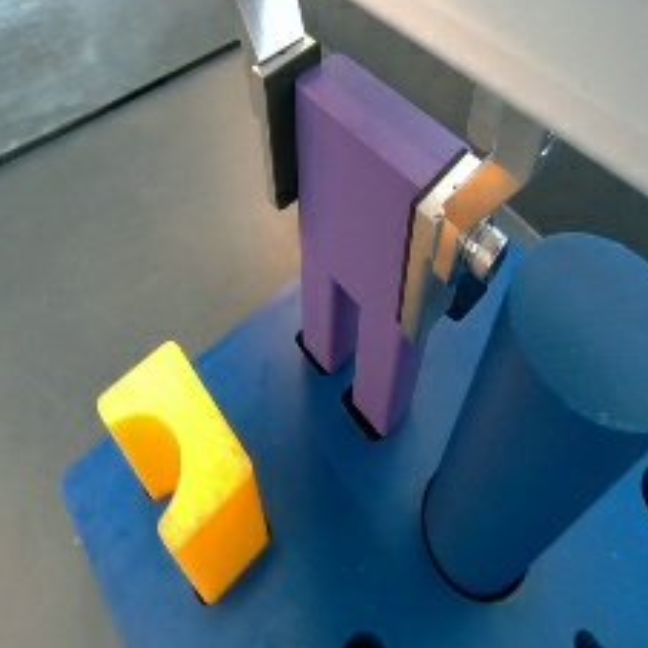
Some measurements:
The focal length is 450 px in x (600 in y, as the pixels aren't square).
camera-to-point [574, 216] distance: 29.4 cm.
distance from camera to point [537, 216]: 31.4 cm.
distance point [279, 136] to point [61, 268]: 22.5 cm.
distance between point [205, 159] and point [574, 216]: 27.0 cm.
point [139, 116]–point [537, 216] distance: 32.1 cm.
